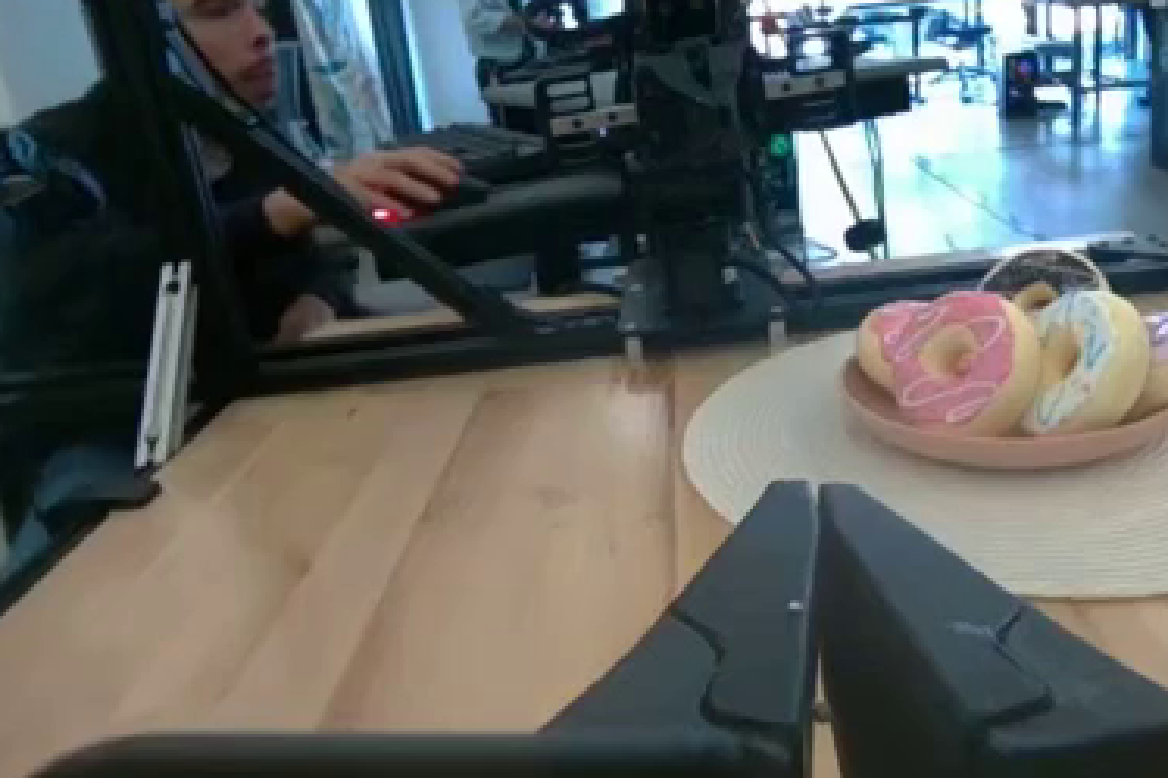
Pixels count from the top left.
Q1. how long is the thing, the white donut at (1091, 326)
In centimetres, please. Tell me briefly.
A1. It measures roughly 7.2 centimeters.

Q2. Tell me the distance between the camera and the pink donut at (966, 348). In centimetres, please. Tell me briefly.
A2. 53.9 centimeters or so.

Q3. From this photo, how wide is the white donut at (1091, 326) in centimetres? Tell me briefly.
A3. The white donut at (1091, 326): about 5.0 centimeters.

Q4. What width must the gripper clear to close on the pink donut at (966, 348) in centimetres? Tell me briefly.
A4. 7.7 centimeters

